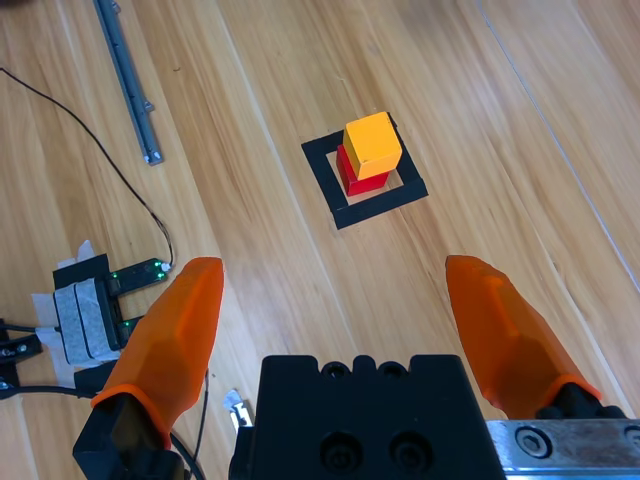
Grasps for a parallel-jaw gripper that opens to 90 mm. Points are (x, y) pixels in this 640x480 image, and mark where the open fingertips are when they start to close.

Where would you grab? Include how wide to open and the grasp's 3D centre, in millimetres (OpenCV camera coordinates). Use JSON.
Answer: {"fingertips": [[335, 164], [403, 144]], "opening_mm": 66, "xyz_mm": [46, -87, 364]}

